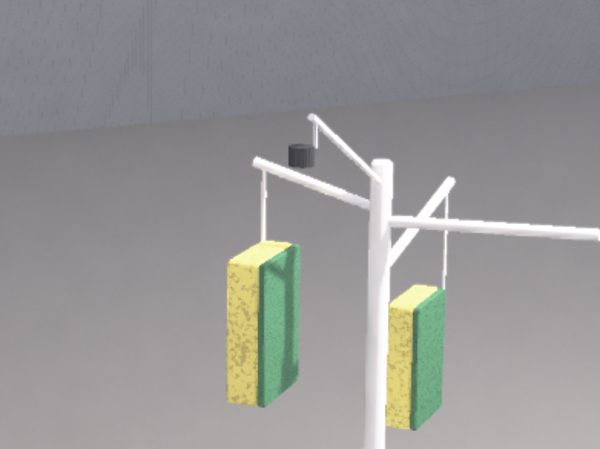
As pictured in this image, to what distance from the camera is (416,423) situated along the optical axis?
5.191 feet

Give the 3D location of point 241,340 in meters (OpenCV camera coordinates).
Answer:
(-0.044, 0.088, 1.425)

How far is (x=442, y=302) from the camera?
1616 millimetres

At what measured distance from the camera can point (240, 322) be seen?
55.98 inches

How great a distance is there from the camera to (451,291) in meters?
2.517

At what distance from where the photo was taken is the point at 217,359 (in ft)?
7.230

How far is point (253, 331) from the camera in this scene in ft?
4.657

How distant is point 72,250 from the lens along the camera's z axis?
270.2 cm

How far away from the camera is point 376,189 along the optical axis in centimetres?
142.5

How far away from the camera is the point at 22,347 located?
2.238 m

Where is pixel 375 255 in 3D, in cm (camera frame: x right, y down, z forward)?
(5.7, 2.3, 143.7)
